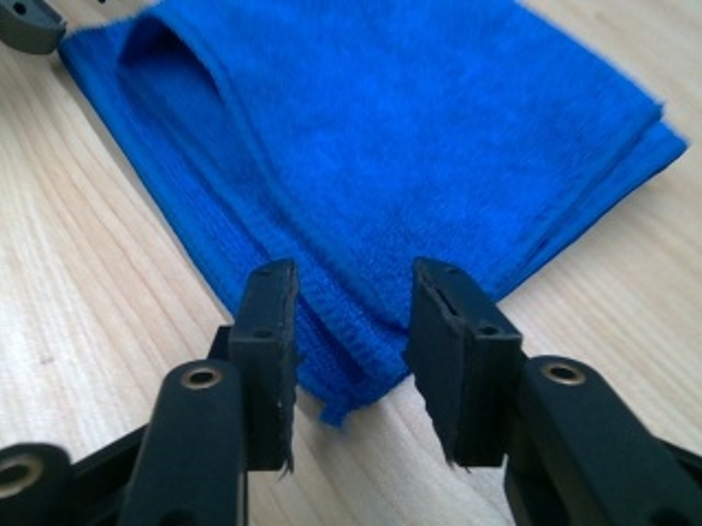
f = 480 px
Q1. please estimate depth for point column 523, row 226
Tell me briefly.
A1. Roughly 14 cm from the viewpoint.

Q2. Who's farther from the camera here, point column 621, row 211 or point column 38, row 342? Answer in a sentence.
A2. Point column 621, row 211 is further.

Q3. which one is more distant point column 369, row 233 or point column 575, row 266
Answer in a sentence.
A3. Point column 575, row 266 sits farther back.

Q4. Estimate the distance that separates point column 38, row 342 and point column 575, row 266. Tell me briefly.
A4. 16 cm or so.

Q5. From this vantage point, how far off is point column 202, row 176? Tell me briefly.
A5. 14 cm, roughly.

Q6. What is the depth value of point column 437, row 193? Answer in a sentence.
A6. It's roughly 14 cm from the lens.

